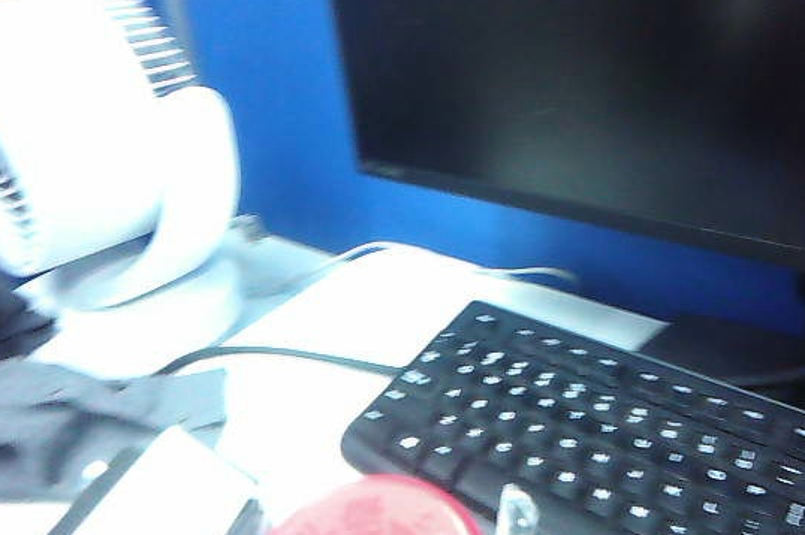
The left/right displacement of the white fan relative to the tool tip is 0.242 m left.
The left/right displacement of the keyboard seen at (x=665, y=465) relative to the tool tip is 0.115 m right.
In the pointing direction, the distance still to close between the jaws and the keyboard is 0.179 m.
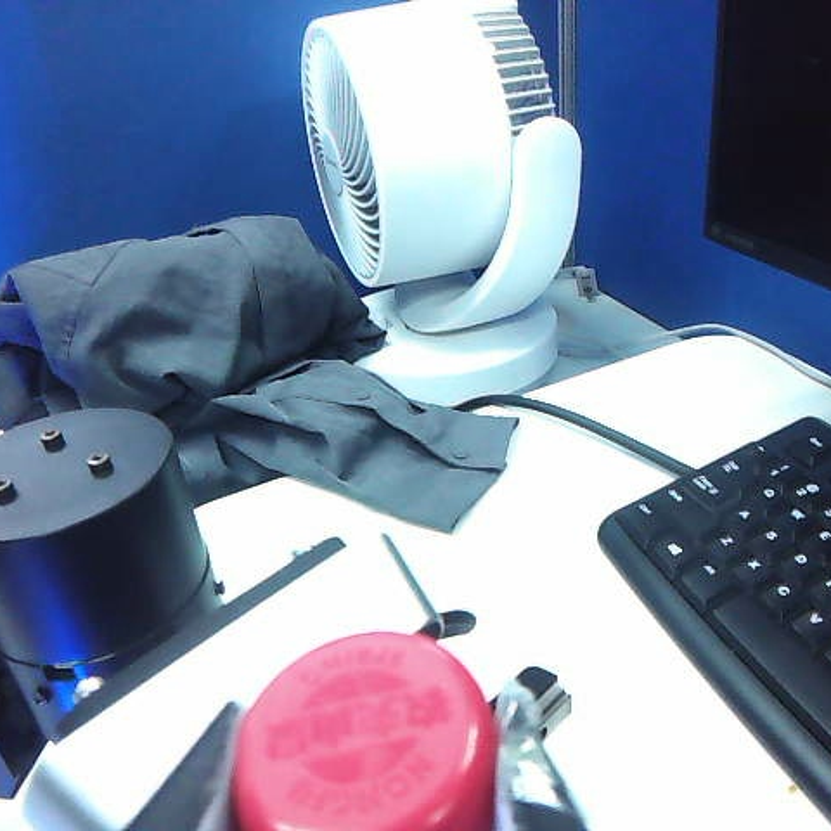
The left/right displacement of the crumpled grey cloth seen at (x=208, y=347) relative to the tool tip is 0.151 m left.
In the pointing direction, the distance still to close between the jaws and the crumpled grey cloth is 0.387 m.
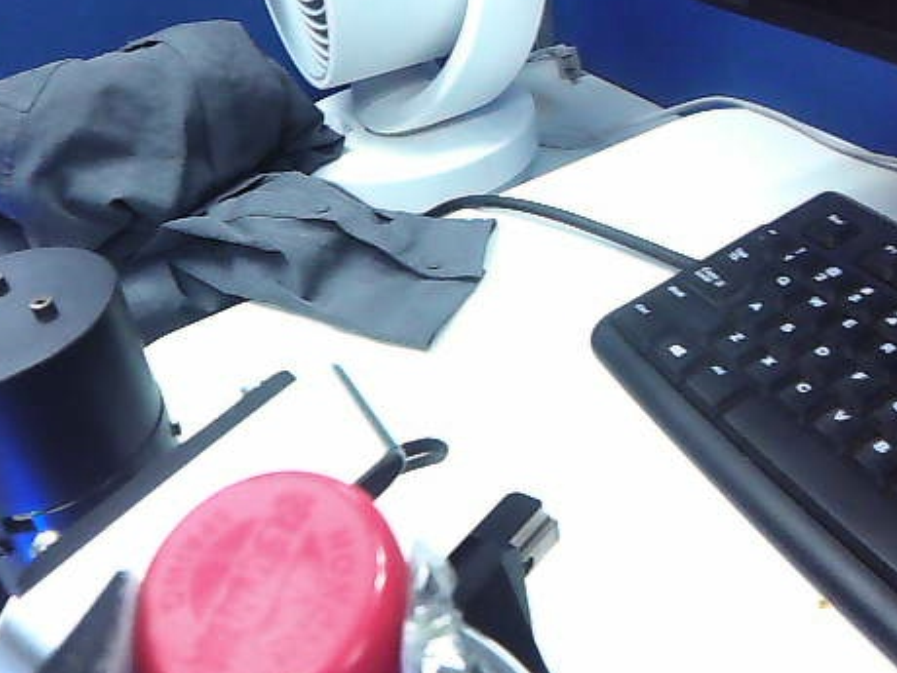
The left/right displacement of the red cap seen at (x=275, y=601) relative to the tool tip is 0.001 m right.
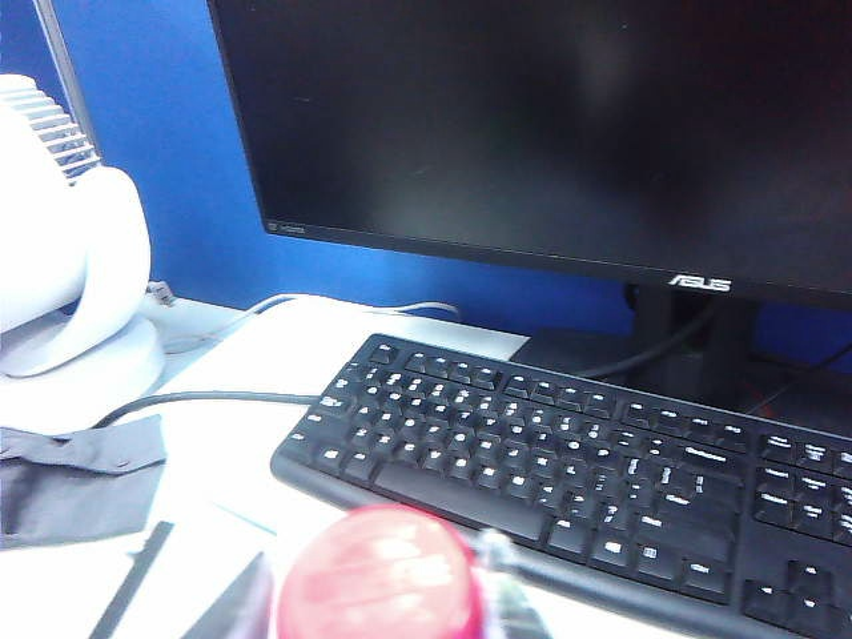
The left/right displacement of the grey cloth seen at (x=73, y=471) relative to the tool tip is 0.242 m left.
